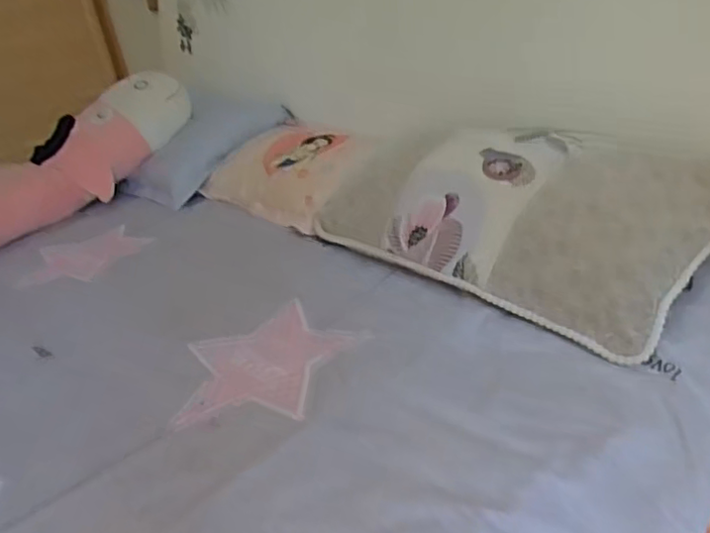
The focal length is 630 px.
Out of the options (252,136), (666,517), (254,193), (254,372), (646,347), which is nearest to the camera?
(666,517)

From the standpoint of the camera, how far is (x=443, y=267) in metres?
0.866

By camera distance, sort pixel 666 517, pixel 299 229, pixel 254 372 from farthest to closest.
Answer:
1. pixel 299 229
2. pixel 254 372
3. pixel 666 517

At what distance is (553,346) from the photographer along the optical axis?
0.730 m

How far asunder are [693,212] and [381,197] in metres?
0.446

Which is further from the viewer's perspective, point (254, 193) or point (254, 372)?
point (254, 193)

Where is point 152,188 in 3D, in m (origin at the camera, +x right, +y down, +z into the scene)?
(-0.437, -0.168, 1.378)

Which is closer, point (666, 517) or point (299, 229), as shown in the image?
point (666, 517)

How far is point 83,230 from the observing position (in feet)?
4.025

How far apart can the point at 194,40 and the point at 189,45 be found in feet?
0.064

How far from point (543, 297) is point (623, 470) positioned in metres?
0.223

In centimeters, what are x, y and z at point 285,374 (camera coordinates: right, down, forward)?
(-8.6, 13.5, 78.7)

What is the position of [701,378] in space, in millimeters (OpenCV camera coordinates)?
(374, 121, 663)

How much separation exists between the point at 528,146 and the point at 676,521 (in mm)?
517

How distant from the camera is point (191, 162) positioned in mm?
1367

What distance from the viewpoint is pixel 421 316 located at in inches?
32.63

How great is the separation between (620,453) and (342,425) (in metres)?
0.286

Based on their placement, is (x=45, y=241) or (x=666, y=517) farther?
(x=45, y=241)

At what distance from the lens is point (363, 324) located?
842 mm

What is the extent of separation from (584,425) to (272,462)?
32.2cm

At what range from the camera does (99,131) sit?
1332 millimetres

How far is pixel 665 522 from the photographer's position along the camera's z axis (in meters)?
0.573

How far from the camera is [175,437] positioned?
28.07 inches
